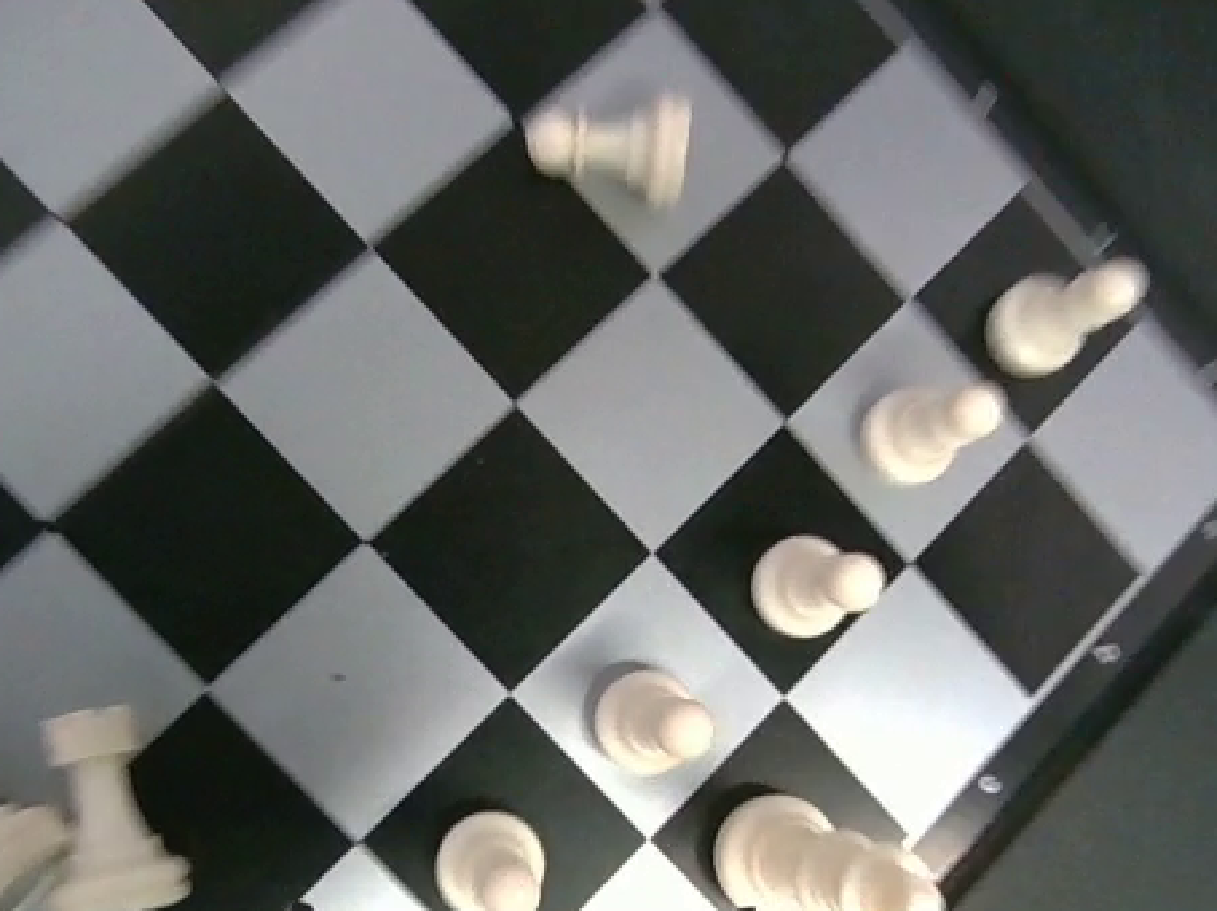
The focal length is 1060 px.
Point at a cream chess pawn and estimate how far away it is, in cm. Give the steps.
Position in the image: (1044, 314)
Edge pixels: (995, 360), (1120, 260)
Span in the image = √((1120 − 995)² + (360 − 260)²) = 160 px
True span ≈ 2.4 cm
Distance = focal length × true span / span in the image = 1060 × 2.4 / 160 = 15.9 cm
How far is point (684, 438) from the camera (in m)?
0.167
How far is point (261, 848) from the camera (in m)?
0.153
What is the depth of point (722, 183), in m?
0.170
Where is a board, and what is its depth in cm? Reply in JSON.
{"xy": [146, 341], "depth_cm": 15.3}
